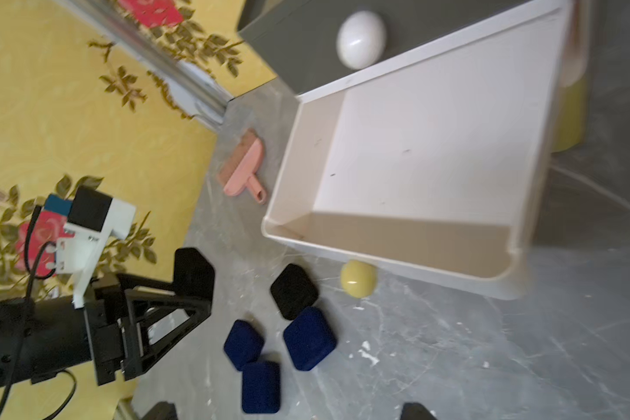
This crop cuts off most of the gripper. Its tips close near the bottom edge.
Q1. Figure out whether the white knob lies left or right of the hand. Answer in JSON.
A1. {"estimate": "right"}

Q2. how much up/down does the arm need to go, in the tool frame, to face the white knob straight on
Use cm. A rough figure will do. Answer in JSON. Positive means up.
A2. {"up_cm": 12}

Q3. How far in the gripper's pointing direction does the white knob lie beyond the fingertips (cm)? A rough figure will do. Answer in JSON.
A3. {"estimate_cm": 16}

